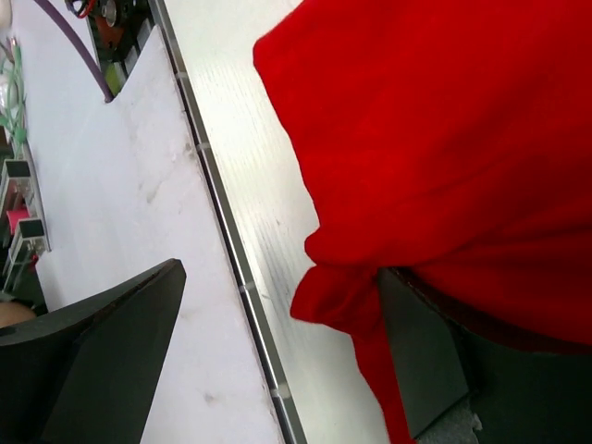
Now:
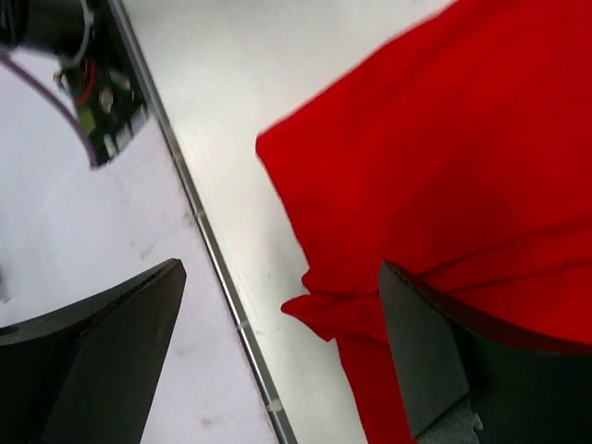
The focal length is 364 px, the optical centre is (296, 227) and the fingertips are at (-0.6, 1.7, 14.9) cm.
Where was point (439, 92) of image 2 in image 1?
out of view
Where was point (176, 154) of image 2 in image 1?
[180, 71]
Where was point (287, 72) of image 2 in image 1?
out of view
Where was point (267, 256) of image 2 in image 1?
[276, 195]
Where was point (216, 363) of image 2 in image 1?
[219, 330]
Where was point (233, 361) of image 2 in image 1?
[235, 330]
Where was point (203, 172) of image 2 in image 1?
[206, 92]
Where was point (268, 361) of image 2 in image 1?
[275, 334]
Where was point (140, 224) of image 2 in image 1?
[145, 162]
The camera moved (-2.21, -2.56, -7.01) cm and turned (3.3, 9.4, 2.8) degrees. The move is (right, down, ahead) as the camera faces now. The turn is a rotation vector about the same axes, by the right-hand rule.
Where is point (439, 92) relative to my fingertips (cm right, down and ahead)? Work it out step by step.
Match in image 1: out of view, so can't triangulate
Estimated depth ~ 18.0 cm
Right of the camera ~ 7.2 cm
Down from the camera ~ -6.8 cm
Offset = (right, down, depth) - fingertips = (7.2, -6.8, 18.0) - (-0.6, 1.7, 14.9) = (7.8, -8.5, 3.1) cm
Is that point where the fingertips would close? no
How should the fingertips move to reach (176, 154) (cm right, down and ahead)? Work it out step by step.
Match in image 1: (180, 71)
Lens distortion: small
With the camera's turn undone = (180, 71) rotated by (-3.3, -9.4, -2.8) degrees = (106, 93)
Disparity in x = 106 - 176 = -70 px
Pixels from centre = 106 - 296 = -190 px
Depth = (focal length * move right - pixels from centre * move ahead) / disparity = (364 * (-2.21) - (-190) * (-7.01)) / (-70) = (-804.44 - 1331.9) / (-70) = -2136.34 / (-70) = 30.5 cm
Right of the camera = (x - centre x) * depth / focal length = (176 - 296) * 30.5 / 364 = -10.1 cm
Down from the camera = (y - centre y) * depth / focal length = (154 - 227) * 30.5 / 364 = -6.1 cm
Offset = (right, down, depth) - fingertips = (-10.1, -6.1, 30.5) - (-0.6, 1.7, 14.9) = (-9.5, -7.8, 15.6) cm
Is that point where the fingertips would close? no
